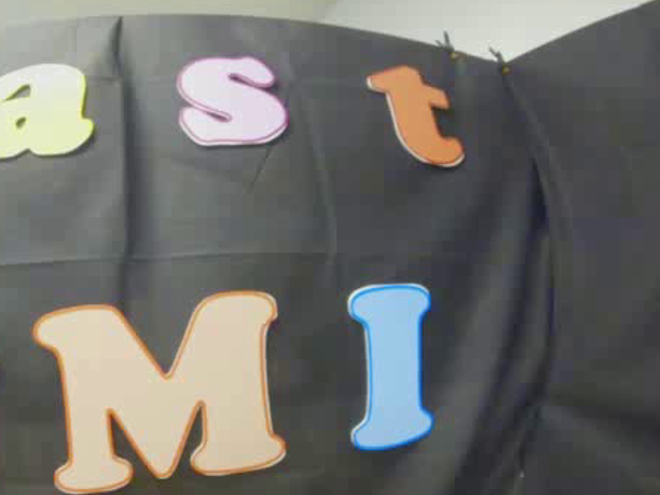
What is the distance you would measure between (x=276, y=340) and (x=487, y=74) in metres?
1.025

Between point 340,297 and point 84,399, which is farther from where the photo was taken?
point 340,297

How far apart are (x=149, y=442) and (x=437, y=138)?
2.925 ft

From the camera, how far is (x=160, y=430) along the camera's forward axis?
593mm

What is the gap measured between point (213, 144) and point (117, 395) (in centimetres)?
51.3

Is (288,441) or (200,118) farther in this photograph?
(200,118)

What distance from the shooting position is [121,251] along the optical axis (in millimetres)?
680

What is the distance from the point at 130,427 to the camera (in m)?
0.578

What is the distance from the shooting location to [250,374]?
673 millimetres

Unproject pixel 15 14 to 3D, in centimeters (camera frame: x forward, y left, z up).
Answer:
(88.2, 65.0, 72.7)

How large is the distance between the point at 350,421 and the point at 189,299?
1.103 ft

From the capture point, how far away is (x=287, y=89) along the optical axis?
3.091 ft

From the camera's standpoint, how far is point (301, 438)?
68.4 centimetres

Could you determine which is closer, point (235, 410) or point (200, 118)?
point (235, 410)

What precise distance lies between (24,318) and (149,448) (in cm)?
28.8

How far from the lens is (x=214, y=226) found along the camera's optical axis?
753mm

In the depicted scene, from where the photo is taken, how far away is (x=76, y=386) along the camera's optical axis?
567 mm

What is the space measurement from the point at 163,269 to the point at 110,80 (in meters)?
0.457

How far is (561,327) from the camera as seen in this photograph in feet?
3.133

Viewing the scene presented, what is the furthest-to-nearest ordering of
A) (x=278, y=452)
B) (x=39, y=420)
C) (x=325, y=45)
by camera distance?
(x=325, y=45) > (x=278, y=452) > (x=39, y=420)

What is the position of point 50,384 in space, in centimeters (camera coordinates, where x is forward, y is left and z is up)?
(56.2, 38.3, -21.1)

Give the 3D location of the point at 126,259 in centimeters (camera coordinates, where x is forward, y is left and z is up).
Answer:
(67.8, 30.0, -1.4)

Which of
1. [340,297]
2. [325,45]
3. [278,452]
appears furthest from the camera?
[325,45]
